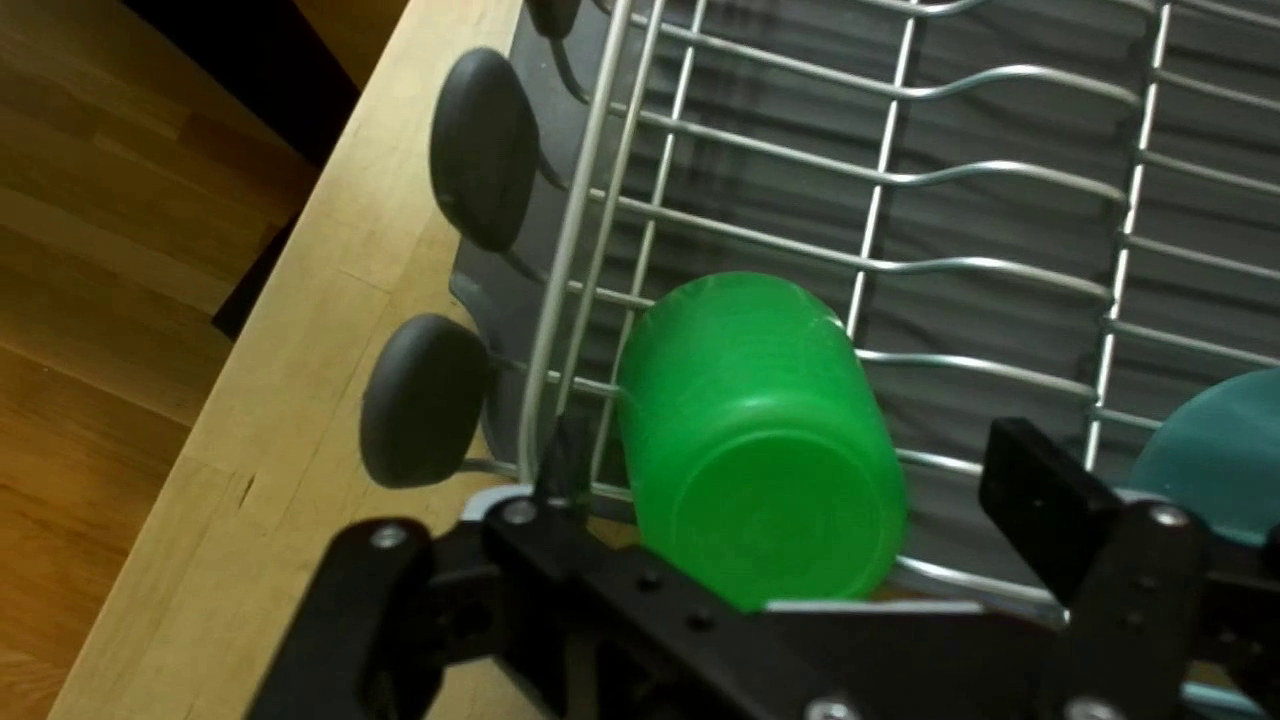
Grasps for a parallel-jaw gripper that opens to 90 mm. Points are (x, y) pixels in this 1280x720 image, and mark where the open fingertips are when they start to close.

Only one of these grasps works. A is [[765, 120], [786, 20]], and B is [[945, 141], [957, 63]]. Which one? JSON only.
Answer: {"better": "B", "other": "misses"}

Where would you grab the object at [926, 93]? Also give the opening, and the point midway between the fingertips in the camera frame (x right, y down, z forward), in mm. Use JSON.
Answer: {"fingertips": [[942, 140], [962, 62]], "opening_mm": 28, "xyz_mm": [102, -87, 244]}

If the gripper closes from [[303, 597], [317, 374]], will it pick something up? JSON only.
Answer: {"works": false, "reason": "misses"}

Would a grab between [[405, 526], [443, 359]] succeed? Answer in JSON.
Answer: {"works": false, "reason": "finger_hits_object"}

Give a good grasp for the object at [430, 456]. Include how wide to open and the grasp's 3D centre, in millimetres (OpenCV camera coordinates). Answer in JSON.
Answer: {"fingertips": [[359, 386], [508, 415]], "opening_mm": 35, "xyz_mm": [-50, 9, 172]}

